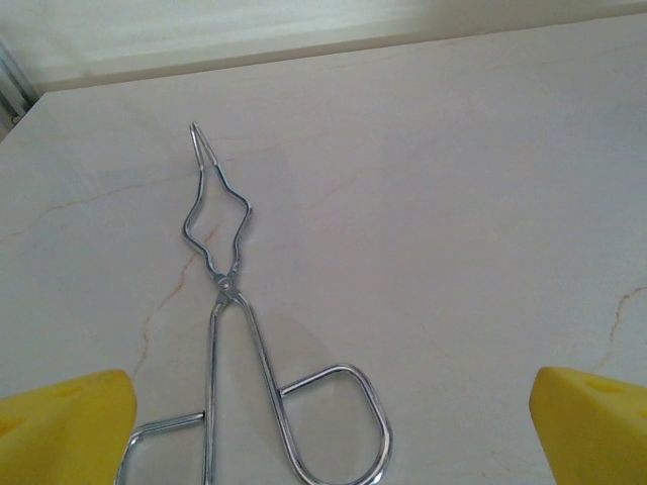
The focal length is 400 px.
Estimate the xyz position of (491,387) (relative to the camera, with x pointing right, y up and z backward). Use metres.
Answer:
(0.067, -0.058, -0.157)

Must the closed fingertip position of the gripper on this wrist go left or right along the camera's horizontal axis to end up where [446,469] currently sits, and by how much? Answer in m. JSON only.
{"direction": "right", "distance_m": 0.042}

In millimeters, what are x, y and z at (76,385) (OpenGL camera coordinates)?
(-52, -30, -82)

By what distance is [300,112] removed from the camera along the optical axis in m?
0.311

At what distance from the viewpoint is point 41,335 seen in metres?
0.196

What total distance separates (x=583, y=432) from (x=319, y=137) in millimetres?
244

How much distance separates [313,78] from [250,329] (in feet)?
0.812

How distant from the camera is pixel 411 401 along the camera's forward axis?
6.19 inches

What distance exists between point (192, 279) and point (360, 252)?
0.090m

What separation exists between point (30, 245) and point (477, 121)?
304 millimetres

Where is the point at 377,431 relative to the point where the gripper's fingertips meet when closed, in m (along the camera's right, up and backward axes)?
(0.019, -0.038, -0.058)

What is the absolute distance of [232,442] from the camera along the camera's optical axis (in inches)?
5.91

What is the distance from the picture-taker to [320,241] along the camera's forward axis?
0.718ft

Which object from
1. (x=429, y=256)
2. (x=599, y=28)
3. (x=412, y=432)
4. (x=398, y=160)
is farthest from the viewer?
(x=599, y=28)

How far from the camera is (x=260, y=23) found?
14.93 inches

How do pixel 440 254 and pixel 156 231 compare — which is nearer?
pixel 440 254

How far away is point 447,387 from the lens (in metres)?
0.159

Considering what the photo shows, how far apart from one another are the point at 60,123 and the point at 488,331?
376mm

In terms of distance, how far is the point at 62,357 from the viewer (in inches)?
7.37

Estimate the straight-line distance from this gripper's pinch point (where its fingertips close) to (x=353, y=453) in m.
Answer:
0.069

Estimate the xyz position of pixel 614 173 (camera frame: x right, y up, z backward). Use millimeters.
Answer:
(169, 40, -230)

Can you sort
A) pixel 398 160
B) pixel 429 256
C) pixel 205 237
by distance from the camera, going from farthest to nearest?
pixel 398 160 > pixel 205 237 > pixel 429 256

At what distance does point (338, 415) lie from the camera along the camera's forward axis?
0.512 ft

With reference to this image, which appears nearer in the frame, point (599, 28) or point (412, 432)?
point (412, 432)

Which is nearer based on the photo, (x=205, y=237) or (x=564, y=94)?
(x=205, y=237)

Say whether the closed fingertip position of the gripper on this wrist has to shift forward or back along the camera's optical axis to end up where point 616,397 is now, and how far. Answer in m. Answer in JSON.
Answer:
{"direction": "back", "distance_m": 0.021}

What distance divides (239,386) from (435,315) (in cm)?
9.2
